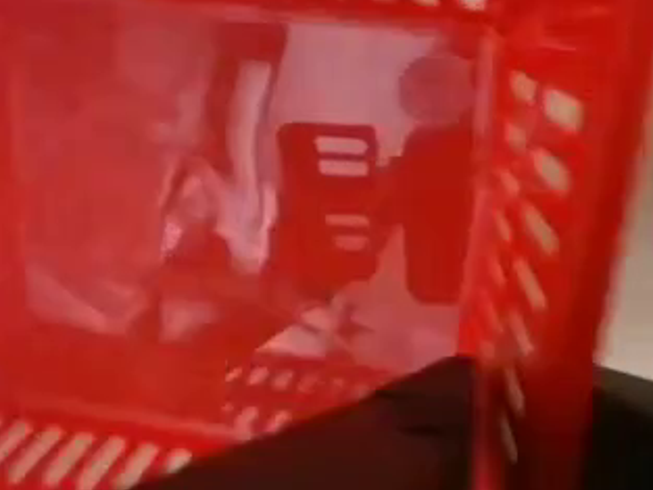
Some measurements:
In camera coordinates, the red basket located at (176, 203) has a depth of 0.162 meters.
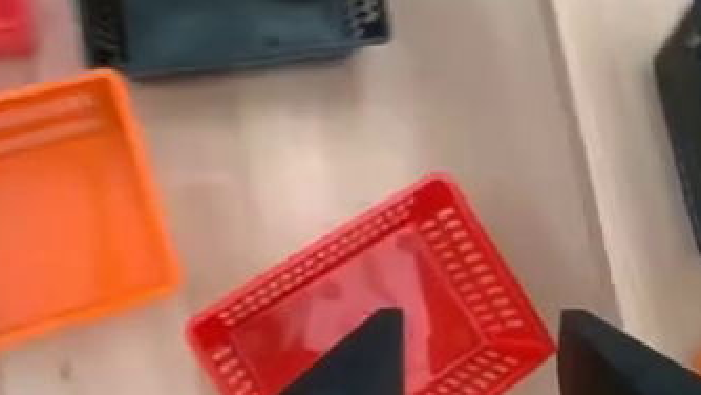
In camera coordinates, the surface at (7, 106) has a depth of 0.335 meters.
